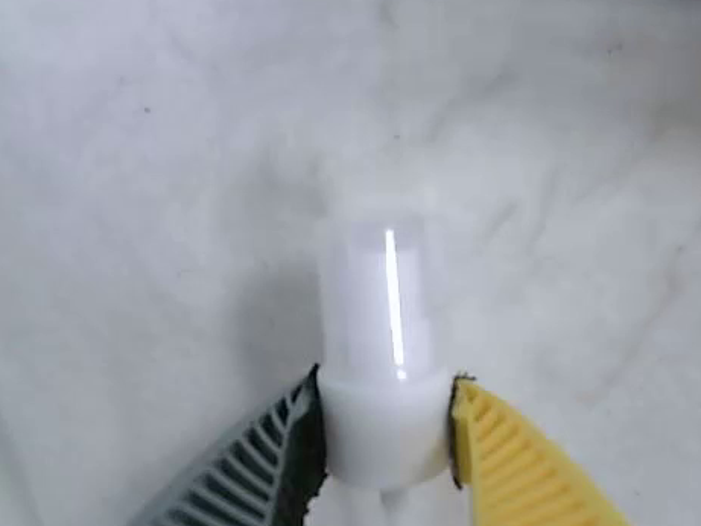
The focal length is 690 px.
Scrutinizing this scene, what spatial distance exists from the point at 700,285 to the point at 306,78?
91mm

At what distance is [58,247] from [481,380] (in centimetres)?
8.4

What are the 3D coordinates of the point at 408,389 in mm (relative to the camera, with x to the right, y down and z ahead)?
(10, 22, 119)

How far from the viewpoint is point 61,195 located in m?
0.132

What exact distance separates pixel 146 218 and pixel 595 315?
90mm

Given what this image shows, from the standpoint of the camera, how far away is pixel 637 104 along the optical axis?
14.0 cm

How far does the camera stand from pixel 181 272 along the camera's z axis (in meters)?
0.133

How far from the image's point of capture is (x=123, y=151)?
0.133m

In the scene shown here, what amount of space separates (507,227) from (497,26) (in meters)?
0.040

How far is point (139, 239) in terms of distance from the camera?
13.3 centimetres

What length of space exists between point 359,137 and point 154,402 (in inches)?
2.53

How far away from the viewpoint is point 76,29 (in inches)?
5.25

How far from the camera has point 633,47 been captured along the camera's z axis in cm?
14.0

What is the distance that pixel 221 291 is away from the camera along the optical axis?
134mm

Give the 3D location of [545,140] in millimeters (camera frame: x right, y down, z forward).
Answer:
(39, -25, 138)

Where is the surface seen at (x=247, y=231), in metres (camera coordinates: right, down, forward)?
(-0.020, -0.006, 0.134)

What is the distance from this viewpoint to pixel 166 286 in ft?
0.436

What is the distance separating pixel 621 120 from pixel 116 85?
9.9cm
